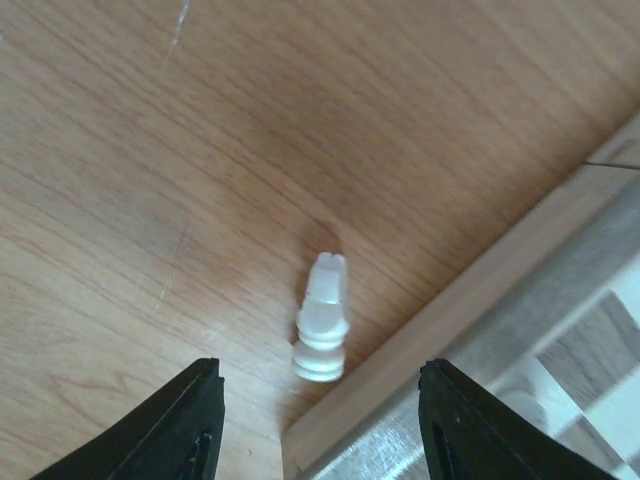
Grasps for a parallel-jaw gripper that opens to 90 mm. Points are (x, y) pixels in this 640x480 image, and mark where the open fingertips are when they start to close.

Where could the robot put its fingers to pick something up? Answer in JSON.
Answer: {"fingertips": [[256, 316], [373, 307]]}

